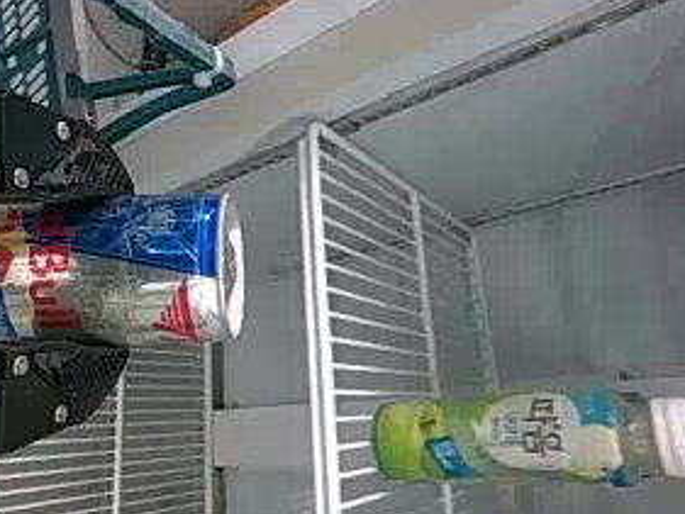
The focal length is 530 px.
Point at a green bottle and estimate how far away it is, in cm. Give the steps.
Location: (593, 434)
Edges: (539, 478), (541, 393)
Apparent size = sqrt((541 - 539)**2 + (478 - 393)**2) = 85 px
Real size ~ 4.7 cm
Distance = focal length * real size / apparent size = 530 * 4.7 / 85 = 29.3 cm
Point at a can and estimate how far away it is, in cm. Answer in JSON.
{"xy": [113, 269], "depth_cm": 15.1}
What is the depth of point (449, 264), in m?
0.604
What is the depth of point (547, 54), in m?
0.329
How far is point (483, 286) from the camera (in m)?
0.627
